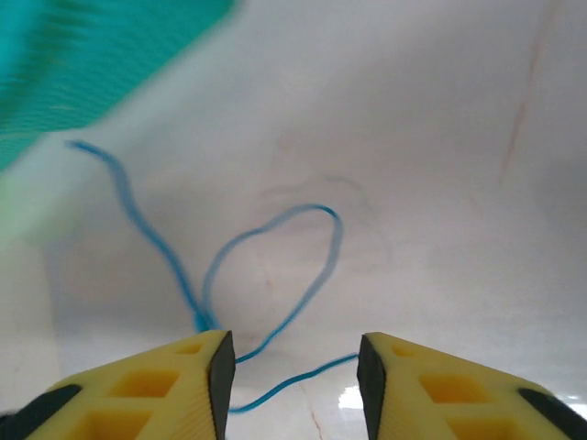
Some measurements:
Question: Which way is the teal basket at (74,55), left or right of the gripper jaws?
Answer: left

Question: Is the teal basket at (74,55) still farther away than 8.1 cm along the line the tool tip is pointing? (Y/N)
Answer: Y

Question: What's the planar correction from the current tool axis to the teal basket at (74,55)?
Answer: left: 11.2 cm and up: 6.6 cm

